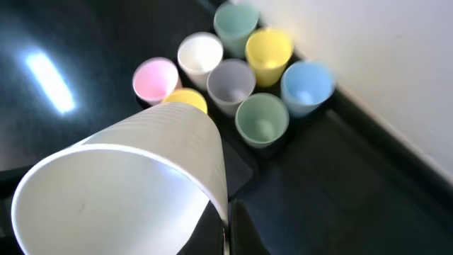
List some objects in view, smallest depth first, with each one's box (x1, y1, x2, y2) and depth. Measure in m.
yellow cup: [162, 88, 207, 113], 0.384 m
blue cup: [281, 61, 335, 118], 0.402 m
green cup: [235, 93, 289, 148], 0.403 m
black tray: [173, 59, 453, 254], 0.403 m
gray cup: [207, 59, 256, 116], 0.406 m
yellow cup: [246, 28, 294, 87], 0.415 m
pink cup: [132, 57, 182, 106], 0.421 m
blue cup: [214, 2, 260, 58], 0.433 m

